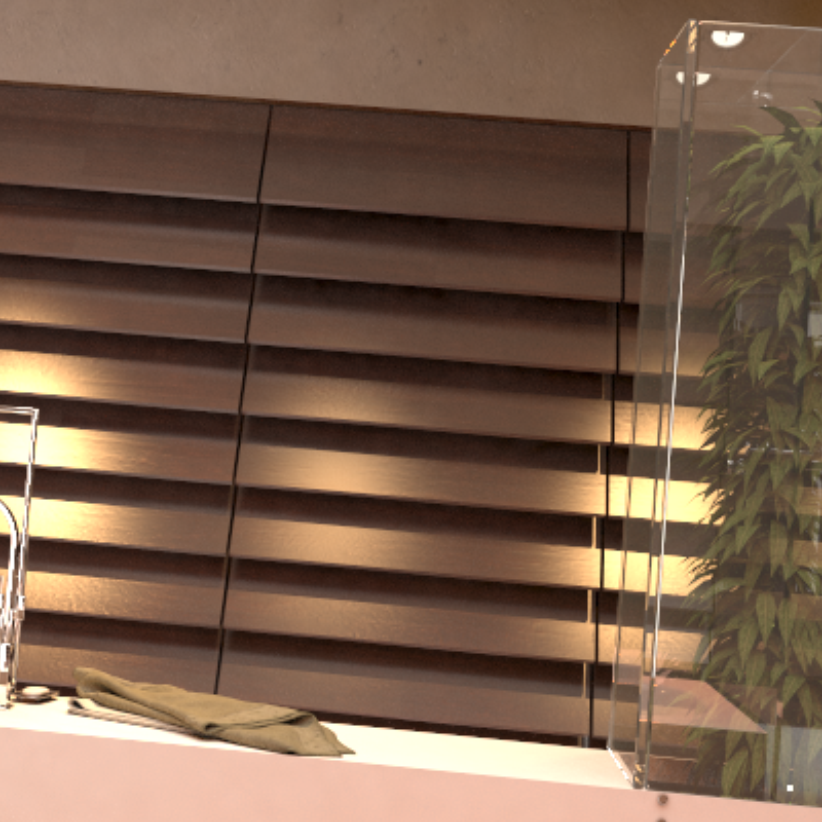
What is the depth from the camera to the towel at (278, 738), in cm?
305.8
